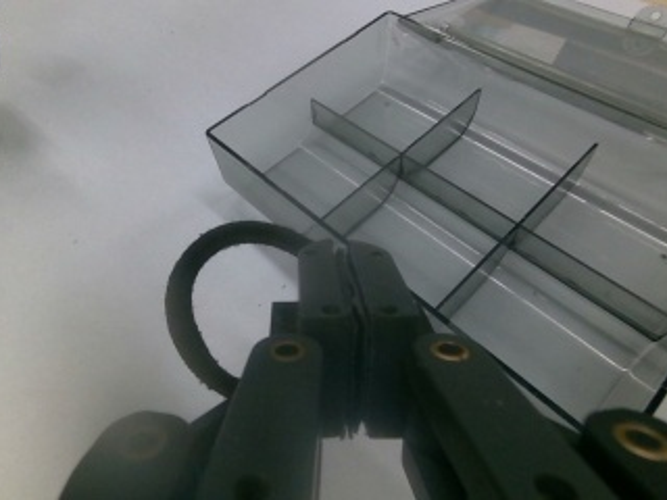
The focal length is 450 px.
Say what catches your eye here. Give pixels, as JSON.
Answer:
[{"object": "black rubber ring", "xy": [199, 303]}]

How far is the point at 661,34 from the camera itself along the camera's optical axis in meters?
0.274

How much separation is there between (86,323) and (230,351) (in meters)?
0.069

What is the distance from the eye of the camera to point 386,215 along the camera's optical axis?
215mm

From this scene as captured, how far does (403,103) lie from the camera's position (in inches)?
10.19

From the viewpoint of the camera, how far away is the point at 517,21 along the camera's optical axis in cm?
29.3

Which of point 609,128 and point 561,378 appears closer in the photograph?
point 561,378

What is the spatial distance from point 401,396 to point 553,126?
0.182 m

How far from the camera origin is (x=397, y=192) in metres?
0.219

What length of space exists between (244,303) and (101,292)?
7.0cm

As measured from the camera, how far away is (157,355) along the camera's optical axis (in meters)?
0.185

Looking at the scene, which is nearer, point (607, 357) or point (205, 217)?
point (607, 357)

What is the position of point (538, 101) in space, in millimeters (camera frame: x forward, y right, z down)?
(213, 93, -68)

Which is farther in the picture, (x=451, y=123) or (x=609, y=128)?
(x=451, y=123)

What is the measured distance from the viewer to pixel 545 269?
188 millimetres

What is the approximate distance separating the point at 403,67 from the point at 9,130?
0.249m

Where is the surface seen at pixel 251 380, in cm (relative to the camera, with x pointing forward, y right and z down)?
(6.3, -1.2, 1.8)

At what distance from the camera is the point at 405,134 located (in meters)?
0.246
